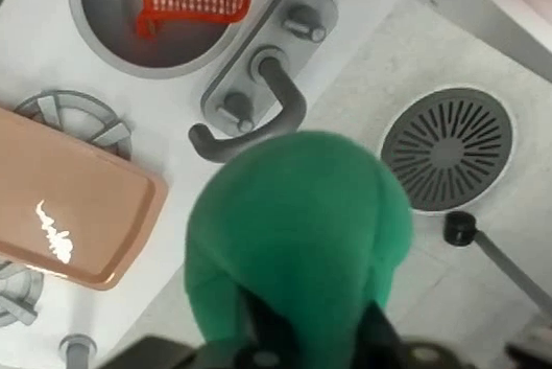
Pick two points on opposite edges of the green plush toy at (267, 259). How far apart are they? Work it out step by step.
Real size: about 4.4 cm
Opposite edges: (186, 234), (389, 297)
Apparent size = sqrt((389 - 186)^2 + (297 - 234)^2) = 213 px
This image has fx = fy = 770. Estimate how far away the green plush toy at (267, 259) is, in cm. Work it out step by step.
Depth = focal length * real size / apparent size = 770 * 4.4 / 213 = 15.9 cm
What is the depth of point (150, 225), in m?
0.761
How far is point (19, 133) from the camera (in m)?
0.709
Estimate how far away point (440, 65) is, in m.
1.195
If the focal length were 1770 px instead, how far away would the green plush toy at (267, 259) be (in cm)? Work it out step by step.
Depth = focal length * real size / apparent size = 1770 * 4.4 / 213 = 36.6 cm
